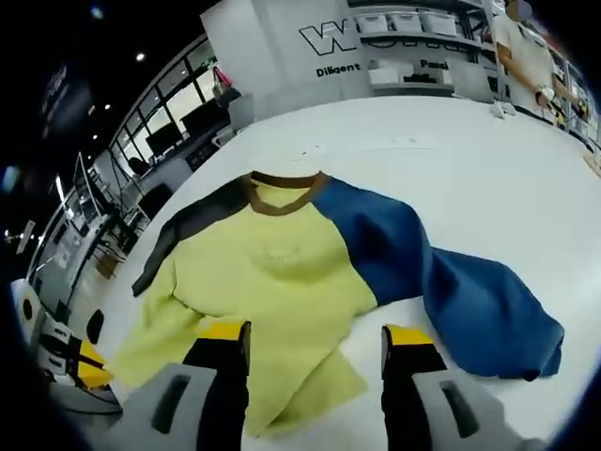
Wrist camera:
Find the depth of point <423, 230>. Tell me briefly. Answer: Somewhere near 6.2 inches.
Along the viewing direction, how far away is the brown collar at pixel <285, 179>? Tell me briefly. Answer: 12.2 inches, roughly.
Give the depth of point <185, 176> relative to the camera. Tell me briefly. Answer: Approximately 68.9 inches.
